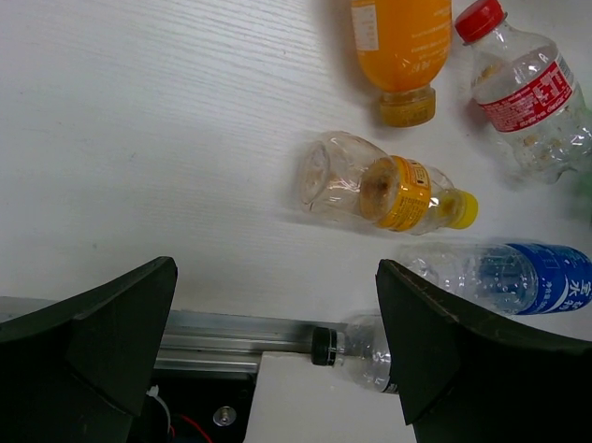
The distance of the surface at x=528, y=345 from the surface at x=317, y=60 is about 25.8 centimeters.
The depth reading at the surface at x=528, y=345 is 6.2 centimeters.
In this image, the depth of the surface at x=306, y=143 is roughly 28.7 centimeters.
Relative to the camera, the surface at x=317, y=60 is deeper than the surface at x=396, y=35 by 4.6 centimeters.
